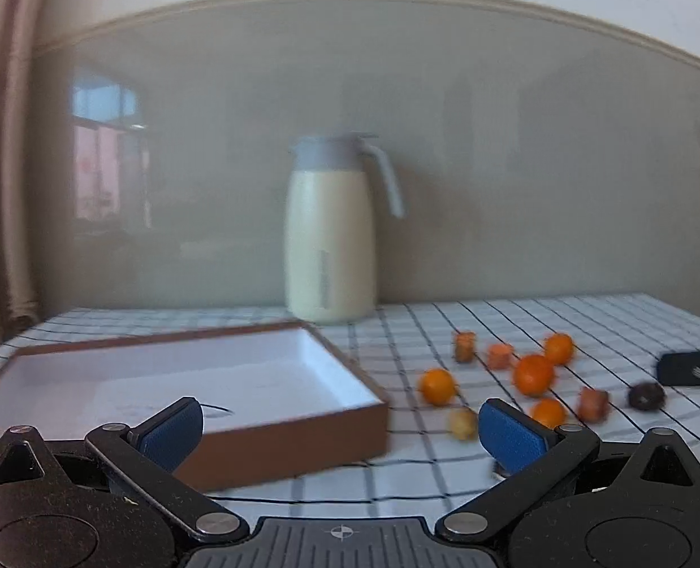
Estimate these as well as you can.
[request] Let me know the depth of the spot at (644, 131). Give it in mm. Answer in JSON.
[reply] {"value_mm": 679}
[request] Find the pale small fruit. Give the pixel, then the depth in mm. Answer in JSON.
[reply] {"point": [462, 423], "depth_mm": 298}
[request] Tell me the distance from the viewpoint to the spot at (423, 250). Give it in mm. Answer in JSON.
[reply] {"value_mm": 706}
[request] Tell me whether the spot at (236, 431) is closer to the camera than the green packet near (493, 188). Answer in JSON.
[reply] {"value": null}
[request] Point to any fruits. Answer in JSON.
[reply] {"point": [534, 374]}
